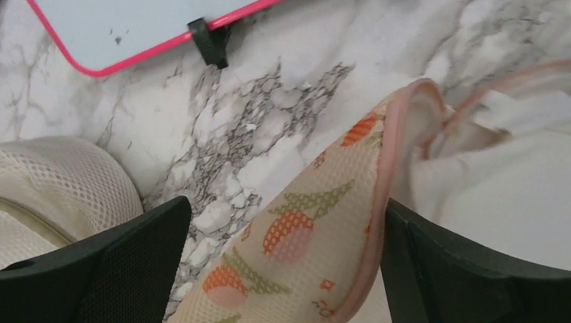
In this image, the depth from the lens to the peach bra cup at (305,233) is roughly 13.0 centimetres.
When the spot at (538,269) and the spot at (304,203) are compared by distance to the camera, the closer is the spot at (538,269).
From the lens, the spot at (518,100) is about 18.4 centimetres away.
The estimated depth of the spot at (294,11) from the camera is 25.0 centimetres.
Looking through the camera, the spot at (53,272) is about 6.8 centimetres away.
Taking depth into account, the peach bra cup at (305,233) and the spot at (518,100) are 14.9 centimetres apart.
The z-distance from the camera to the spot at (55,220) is 23.0 centimetres.
